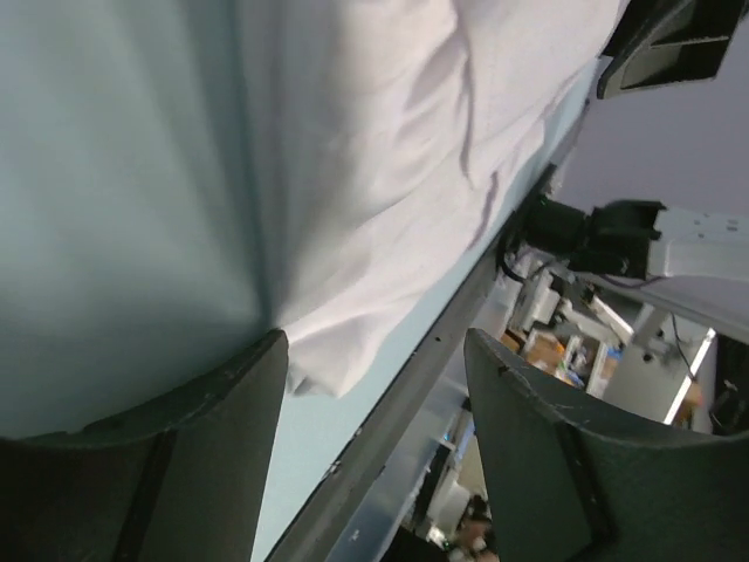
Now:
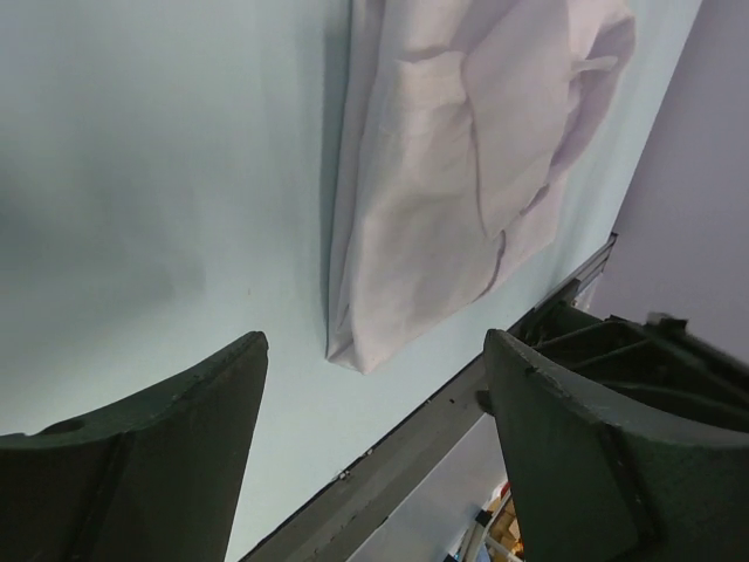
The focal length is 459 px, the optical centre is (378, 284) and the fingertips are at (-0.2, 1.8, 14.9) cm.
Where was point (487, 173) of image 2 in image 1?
[481, 123]
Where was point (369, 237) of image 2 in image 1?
[312, 272]
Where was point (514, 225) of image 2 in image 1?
[508, 159]
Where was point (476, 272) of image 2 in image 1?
[460, 229]
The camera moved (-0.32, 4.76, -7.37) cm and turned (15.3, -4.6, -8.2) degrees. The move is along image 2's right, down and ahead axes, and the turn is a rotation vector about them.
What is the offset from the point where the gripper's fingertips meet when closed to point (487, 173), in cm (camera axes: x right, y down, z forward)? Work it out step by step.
Same point in image 1: (481, 123)
Lens distortion: small
Corrected for the turn = (481, 123) rotated by (-15.3, 4.6, 8.2) degrees = (527, 267)
Shift in y = 267 - 173 = 94 px
Pixels from centre = 267 - 284 = -17 px
Depth = (focal length × move down - pixels from centre × move ahead) / shift = (459 × 4.76 - (-17) × (-7.37)) / 94 = (2184.84 - 125.29) / 94 = 2059.55 / 94 = 21.9 cm
Right of the camera = (x - centre x) × depth / focal length = (487 - 378) × 21.9 / 459 = 5.2 cm
Down from the camera = (y - centre y) × depth / focal length = (173 - 284) × 21.9 / 459 = -5.3 cm
From the fingertips = (right, down, depth) - fingertips = (5.2, -5.3, 21.9) - (-0.2, 1.8, 14.9) = (5.4, -7.1, 7.0) cm
Between the fingers? no
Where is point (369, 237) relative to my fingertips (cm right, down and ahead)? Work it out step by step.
Same point in image 1: (312, 272)
Lens distortion: small
Corrected for the turn = (312, 272) rotated by (-15.3, 4.6, 8.2) degrees = (342, 389)
Shift in y = 389 - 237 = 152 px
Pixels from centre = 389 - 284 = 105 px
Depth = (focal length × move down - pixels from centre × move ahead) / shift = (459 × 4.76 - 105 × (-7.37)) / 152 = (2184.84 - (-773.85)) / 152 = 2958.69 / 152 = 19.5 cm
Right of the camera = (x - centre x) × depth / focal length = (369 - 378) × 19.5 / 459 = -0.4 cm
Down from the camera = (y - centre y) × depth / focal length = (237 - 284) × 19.5 / 459 = -2.0 cm
From the fingertips = (right, down, depth) - fingertips = (-0.4, -2.0, 19.5) - (-0.2, 1.8, 14.9) = (-0.2, -3.8, 4.6) cm
Between the fingers? no
